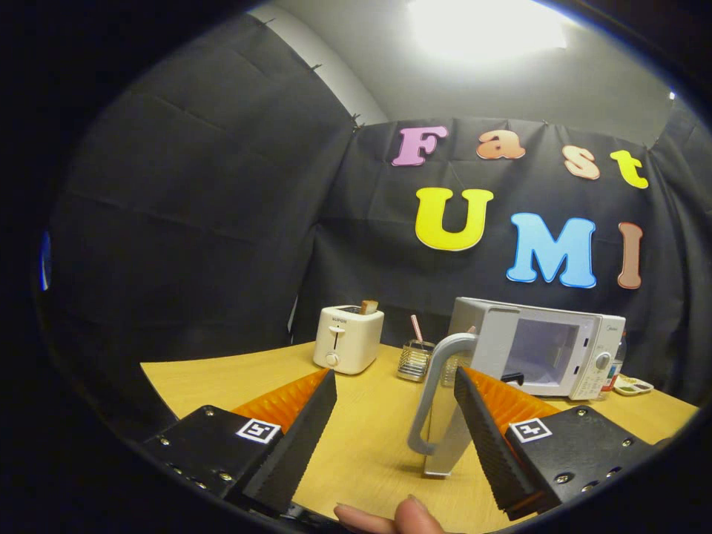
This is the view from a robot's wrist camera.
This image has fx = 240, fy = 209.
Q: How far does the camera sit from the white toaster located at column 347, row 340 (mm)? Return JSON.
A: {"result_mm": 482}
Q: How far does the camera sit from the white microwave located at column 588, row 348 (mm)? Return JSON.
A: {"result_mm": 289}
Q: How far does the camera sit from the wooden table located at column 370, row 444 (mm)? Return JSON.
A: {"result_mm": 241}
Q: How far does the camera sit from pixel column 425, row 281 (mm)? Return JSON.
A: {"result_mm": 856}
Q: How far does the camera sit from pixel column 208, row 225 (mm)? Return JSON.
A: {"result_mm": 692}
